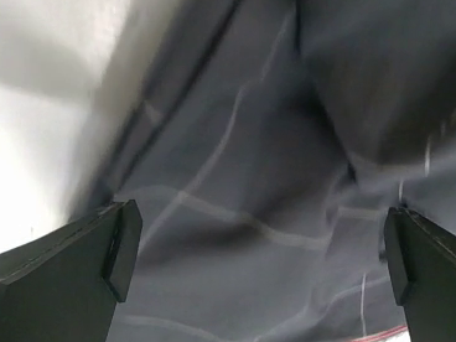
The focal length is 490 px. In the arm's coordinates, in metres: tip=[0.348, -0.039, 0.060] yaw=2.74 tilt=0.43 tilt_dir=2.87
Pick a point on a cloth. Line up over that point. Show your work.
Cloth: at (436, 36)
Where the gripper would land: (211, 123)
Error right in the image ≈ 0.072 m
Error up in the image ≈ 0.033 m
Image right, in the arm's axes = (cos(yaw), sin(yaw)) = (cos(2.74), sin(2.74)) = (-0.920, 0.391)
Image up, in the arm's axes = (-sin(yaw), cos(yaw)) = (-0.391, -0.920)
Move = error right * image right + error up * image up = 0.072 * (-0.920, 0.391) + 0.033 * (-0.391, -0.920) = (-0.079, -0.002) m
Goal = tip + move = (0.348, -0.039) + (-0.079, -0.002) = (0.269, -0.041) m
Length of the move = sqrt((-0.079)^2 + (-0.002)^2) = 0.079 m
Lined up to begin with (within 0.02 m)? 0.079 >= 0.02, so no
